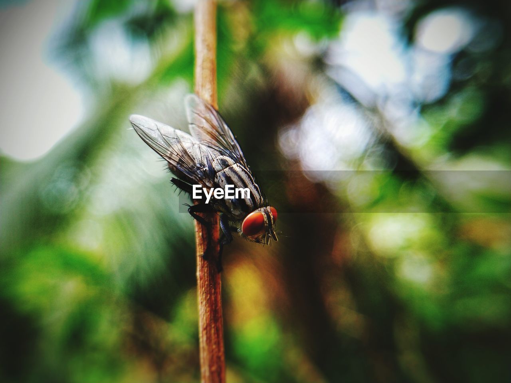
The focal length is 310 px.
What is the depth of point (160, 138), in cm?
1.9
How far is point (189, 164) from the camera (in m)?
0.02
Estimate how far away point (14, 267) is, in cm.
2.7
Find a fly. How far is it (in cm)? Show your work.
Pixel: (211, 169)
Endpoints: (142, 116), (269, 241)
Size in pixels = √((269 − 142)² + (241 − 116)²) = 178 px
Actual size ≈ 1.1 cm
Depth = focal length × actual size / size in pixels = 310 × 1.1 / 178 = 1.9 cm
